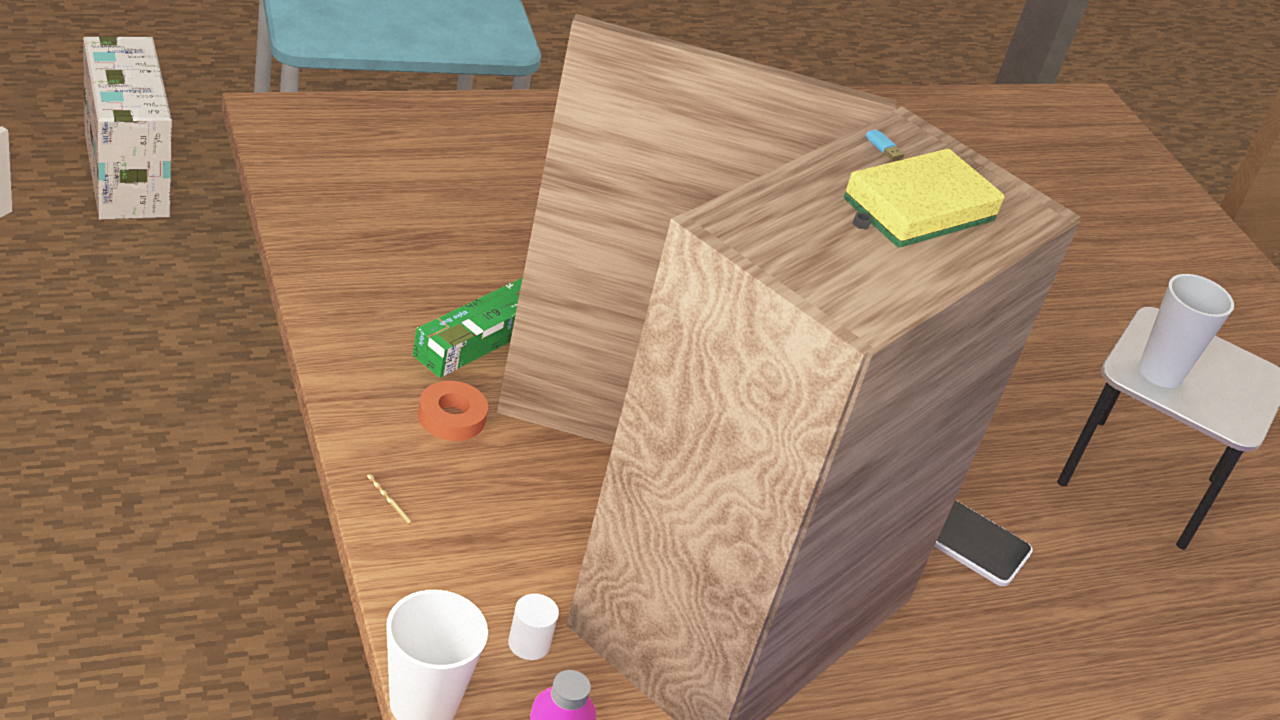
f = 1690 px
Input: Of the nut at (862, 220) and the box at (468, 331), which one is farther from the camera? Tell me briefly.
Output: That's the box.
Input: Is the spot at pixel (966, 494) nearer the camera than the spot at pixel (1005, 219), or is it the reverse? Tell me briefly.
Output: Looks like the spot at pixel (1005, 219).
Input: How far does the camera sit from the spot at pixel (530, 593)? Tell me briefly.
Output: It's roughly 1.57 m from the lens.
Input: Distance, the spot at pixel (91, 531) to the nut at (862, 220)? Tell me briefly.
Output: Straight line: 1.54 m.
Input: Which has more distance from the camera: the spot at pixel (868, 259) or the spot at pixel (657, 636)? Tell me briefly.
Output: That would be the spot at pixel (657, 636).
